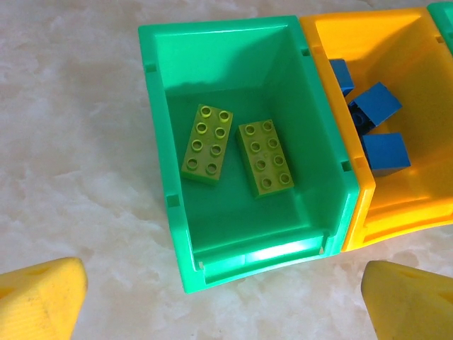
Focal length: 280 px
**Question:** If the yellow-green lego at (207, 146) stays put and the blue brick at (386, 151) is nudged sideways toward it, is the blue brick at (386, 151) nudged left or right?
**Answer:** left

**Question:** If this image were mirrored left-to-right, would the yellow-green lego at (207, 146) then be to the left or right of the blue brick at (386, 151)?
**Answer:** right

